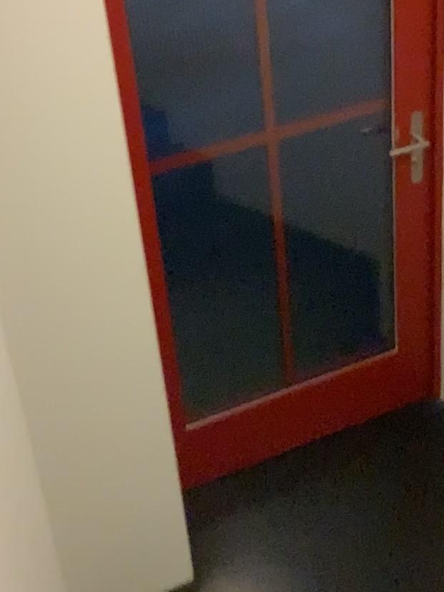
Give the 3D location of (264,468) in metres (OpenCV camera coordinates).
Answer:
(0.13, 0.54, 3.63)

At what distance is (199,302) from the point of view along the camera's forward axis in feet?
14.6

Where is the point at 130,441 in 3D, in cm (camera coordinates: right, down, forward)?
(-23, 36, 293)

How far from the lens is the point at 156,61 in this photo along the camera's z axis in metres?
4.22

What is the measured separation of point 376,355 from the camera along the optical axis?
3.72m

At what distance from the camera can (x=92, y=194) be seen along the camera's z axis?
8.35ft

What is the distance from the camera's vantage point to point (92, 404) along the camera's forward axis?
2.82 metres

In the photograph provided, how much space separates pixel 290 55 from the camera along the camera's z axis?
4.02 m

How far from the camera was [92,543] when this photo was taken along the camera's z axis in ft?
10.0

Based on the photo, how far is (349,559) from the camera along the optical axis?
331cm

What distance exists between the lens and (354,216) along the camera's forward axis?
437cm
